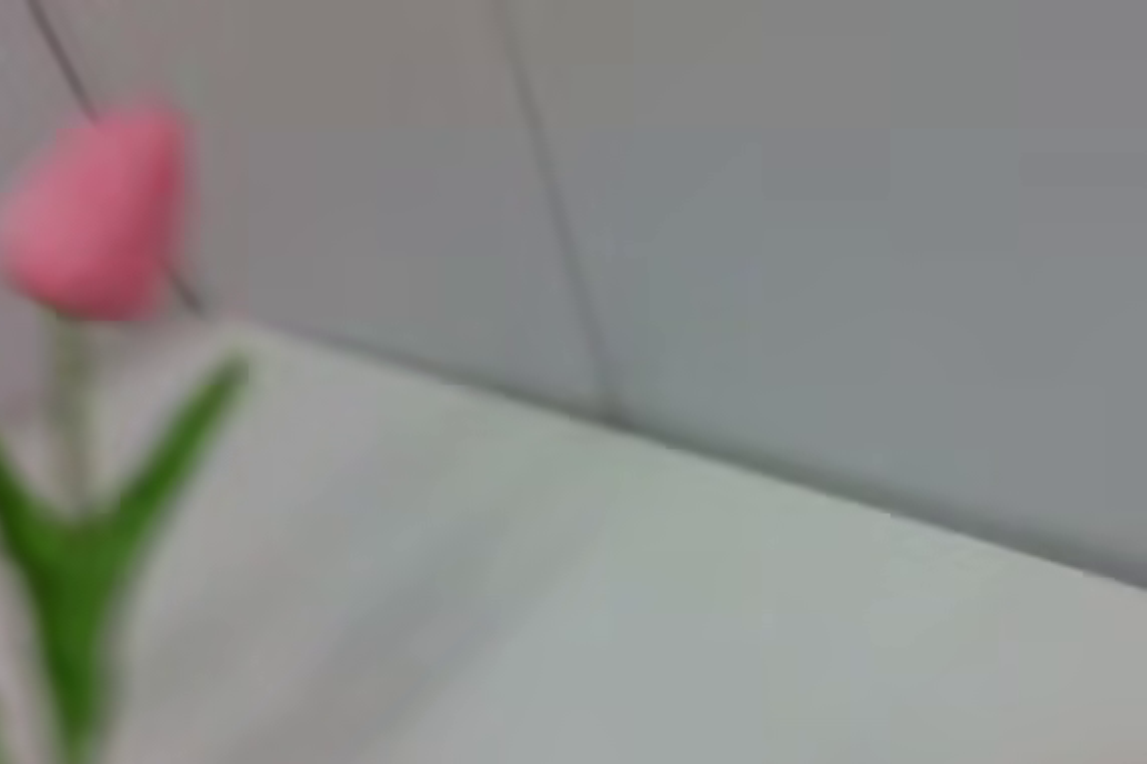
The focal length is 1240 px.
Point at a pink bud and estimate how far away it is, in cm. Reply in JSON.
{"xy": [89, 225], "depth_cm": 23.2}
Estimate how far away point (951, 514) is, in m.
0.486
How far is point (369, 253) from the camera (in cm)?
65.1
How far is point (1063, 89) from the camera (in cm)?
35.2
